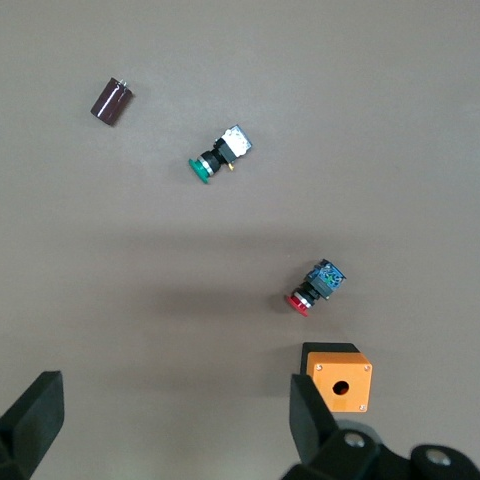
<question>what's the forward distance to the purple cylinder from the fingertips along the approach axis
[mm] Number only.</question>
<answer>337</answer>
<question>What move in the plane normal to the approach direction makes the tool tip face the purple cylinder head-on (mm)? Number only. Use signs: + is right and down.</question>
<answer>(-97, -200)</answer>
